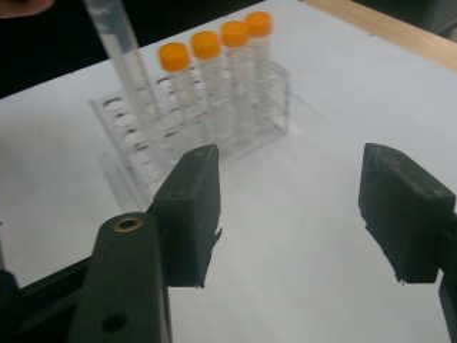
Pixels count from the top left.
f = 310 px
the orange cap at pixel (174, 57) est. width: 1.9 centimetres
